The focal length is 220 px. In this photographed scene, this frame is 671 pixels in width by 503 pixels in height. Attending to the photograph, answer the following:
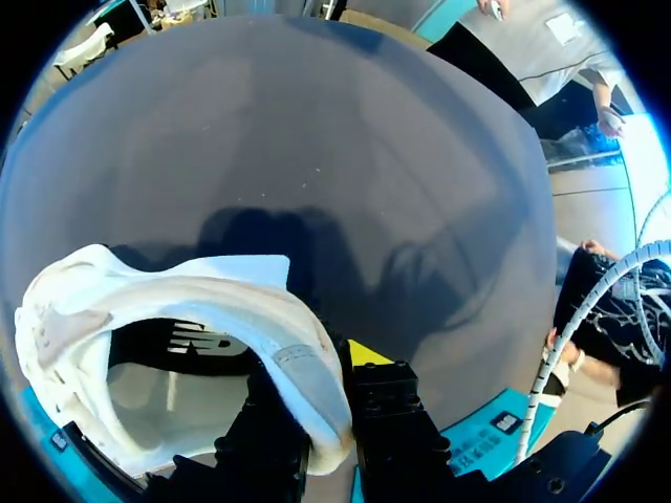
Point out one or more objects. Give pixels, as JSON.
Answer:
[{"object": "shoe", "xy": [157, 305]}]

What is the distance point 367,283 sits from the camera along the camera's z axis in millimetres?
200

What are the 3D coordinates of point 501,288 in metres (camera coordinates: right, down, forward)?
(0.257, 0.049, 0.267)

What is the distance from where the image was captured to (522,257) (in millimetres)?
290

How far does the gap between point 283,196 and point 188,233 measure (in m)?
0.09

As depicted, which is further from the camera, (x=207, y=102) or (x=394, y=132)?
(x=394, y=132)

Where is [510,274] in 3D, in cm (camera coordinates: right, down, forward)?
(28.4, 2.8, 27.5)

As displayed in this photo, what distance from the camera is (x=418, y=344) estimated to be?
219 millimetres

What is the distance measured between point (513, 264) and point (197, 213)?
42.9cm

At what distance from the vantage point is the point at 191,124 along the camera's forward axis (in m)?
0.15

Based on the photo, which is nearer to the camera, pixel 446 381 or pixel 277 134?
pixel 277 134

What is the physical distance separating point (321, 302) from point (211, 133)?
18.5 centimetres

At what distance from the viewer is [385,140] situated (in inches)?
8.10

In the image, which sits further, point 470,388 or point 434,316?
point 470,388

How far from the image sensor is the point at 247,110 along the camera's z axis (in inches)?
6.54

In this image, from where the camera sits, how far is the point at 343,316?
0.19 meters

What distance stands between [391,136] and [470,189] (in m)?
0.13

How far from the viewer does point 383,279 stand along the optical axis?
20.5 cm
